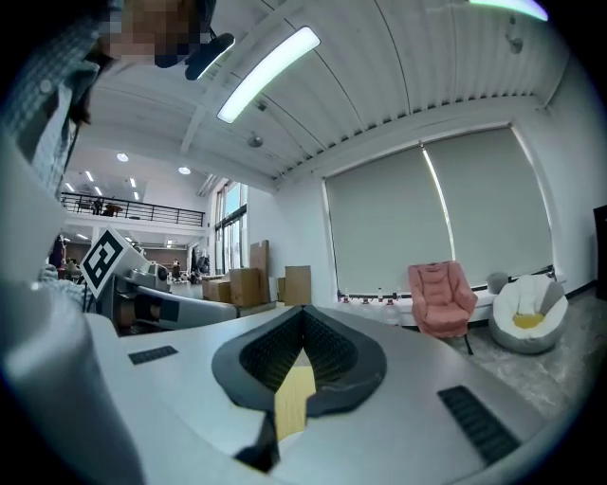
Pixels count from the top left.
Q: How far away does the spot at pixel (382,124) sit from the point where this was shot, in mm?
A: About 1483 mm.
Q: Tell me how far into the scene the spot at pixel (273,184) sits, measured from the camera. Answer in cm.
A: About 261.5 cm.
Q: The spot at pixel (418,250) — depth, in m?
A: About 1.395 m.
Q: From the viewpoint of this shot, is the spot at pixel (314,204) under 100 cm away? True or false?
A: False.
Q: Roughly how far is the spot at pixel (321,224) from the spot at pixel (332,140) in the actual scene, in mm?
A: About 1246 mm.
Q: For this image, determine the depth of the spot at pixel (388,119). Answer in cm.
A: About 141.2 cm.
